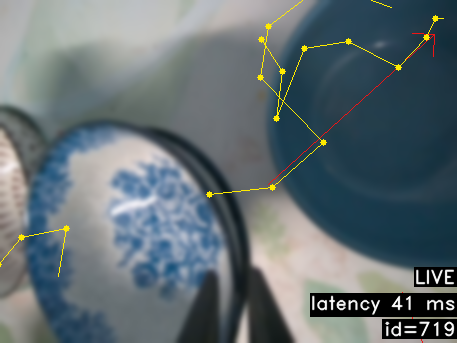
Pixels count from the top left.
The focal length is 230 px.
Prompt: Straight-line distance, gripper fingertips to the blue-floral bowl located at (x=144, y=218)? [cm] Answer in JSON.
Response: {"result_cm": 6.7}

